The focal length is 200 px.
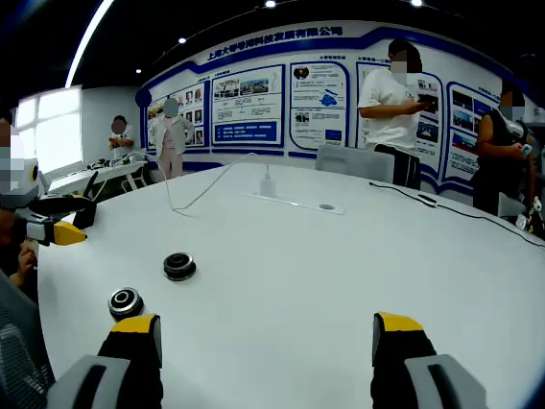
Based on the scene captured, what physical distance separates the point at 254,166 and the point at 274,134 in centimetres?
133.5

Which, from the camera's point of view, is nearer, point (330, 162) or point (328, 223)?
point (328, 223)

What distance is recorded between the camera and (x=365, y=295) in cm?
20.9

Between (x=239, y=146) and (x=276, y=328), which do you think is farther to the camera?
(x=239, y=146)

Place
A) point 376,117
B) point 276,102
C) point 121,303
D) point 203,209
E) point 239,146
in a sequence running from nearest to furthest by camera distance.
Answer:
point 121,303
point 203,209
point 376,117
point 276,102
point 239,146

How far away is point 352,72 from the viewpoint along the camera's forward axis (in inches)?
65.78

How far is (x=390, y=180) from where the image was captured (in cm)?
92.1

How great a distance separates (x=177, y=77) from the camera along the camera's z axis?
269.1 centimetres

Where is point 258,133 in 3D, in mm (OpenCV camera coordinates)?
(-167, -875, 2404)

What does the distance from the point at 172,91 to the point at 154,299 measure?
3.724 meters

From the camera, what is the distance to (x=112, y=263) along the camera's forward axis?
0.239 meters

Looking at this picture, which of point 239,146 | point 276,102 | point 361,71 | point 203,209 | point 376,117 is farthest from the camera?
point 239,146

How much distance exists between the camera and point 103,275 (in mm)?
208

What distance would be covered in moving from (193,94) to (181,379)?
3.348 metres

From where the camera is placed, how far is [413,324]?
0.231 feet

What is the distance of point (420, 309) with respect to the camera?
0.564ft

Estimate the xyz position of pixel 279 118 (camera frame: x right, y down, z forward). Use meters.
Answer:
(0.087, -1.003, 2.220)

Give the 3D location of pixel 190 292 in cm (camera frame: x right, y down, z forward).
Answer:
(-9.6, 10.2, 20.8)

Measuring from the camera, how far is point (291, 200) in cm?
55.2

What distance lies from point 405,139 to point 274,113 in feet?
5.218

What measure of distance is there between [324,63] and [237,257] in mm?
2277

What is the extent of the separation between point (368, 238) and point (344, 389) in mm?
291

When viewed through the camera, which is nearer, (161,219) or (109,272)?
(109,272)
